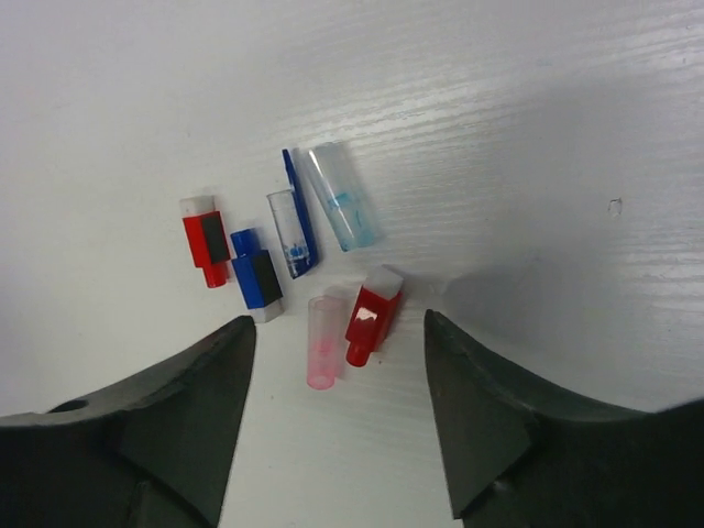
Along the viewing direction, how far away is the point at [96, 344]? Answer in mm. 277
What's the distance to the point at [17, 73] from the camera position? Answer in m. 0.234
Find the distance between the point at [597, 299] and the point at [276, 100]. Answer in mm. 129
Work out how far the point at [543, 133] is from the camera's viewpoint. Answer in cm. 12.3
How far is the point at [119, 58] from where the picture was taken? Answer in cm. 19.4
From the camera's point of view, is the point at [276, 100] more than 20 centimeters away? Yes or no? no
